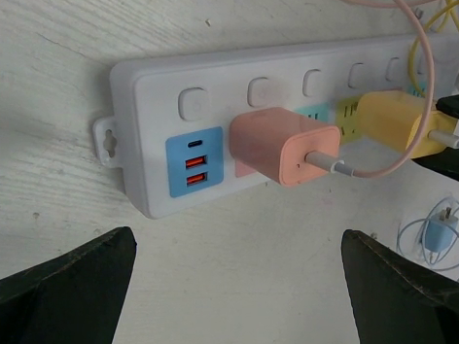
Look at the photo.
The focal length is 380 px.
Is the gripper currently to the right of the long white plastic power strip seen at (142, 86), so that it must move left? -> Yes
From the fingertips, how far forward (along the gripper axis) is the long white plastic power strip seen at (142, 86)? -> 6.2 cm
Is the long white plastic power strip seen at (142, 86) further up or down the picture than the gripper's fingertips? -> Up
